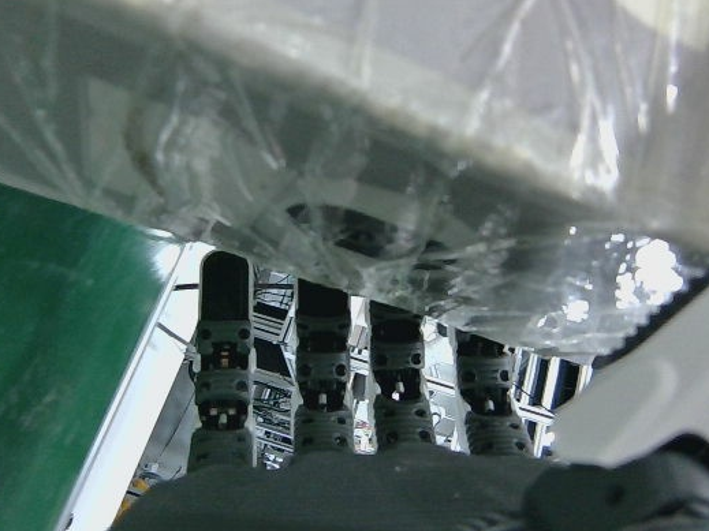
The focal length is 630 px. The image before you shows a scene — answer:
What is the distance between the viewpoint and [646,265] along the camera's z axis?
0.144m

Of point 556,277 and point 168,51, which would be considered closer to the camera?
point 168,51

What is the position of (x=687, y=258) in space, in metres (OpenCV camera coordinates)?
(0.069, -0.001, 0.134)

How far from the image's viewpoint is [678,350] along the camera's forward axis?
0.111 meters

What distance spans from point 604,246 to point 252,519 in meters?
0.095

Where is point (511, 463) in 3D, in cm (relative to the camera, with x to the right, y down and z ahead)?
(2.6, 3.3, 10.6)

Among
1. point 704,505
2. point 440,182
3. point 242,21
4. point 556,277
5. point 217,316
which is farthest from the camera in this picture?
point 217,316

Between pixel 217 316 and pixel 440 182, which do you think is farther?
pixel 217 316

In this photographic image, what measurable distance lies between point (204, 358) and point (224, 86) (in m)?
0.104

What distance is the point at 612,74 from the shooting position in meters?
0.136

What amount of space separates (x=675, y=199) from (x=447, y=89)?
0.171ft

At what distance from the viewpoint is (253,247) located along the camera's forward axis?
182 millimetres

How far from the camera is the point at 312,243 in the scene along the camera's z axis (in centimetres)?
17.4

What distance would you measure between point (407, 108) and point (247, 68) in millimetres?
31

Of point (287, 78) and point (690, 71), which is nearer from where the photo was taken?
point (287, 78)

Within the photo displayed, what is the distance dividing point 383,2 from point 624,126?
2.20 inches

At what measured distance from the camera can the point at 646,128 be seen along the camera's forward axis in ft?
0.440

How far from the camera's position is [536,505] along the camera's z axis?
0.306ft

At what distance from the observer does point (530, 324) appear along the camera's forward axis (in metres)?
0.194

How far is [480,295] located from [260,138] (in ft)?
0.270

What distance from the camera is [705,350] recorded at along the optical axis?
108 mm

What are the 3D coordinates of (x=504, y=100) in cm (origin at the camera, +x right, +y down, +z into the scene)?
(3.0, -3.3, 12.8)

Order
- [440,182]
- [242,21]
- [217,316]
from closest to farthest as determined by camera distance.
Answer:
[242,21] → [440,182] → [217,316]
